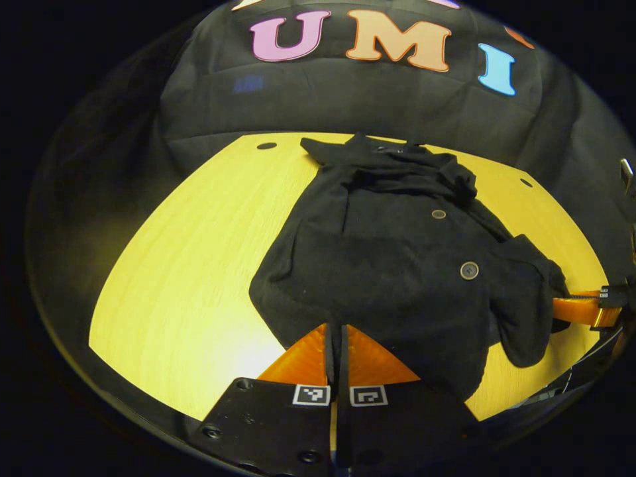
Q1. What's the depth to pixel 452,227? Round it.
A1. Pixel 452,227 sits about 0.22 m away.

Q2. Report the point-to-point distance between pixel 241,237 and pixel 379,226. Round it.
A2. About 0.17 m apart.

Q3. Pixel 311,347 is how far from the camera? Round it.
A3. Roughly 0.11 m.

